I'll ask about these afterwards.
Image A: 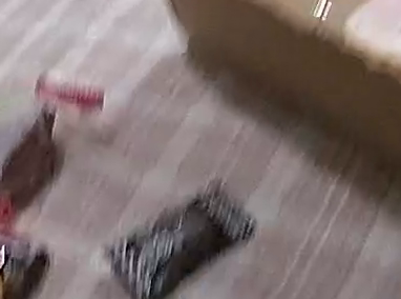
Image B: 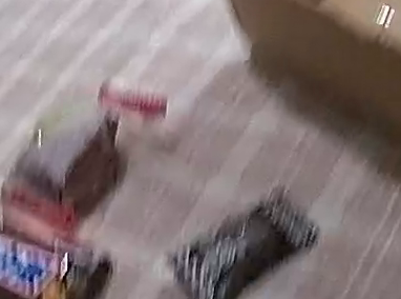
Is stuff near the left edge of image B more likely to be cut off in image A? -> yes
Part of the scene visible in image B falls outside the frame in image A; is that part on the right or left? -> left
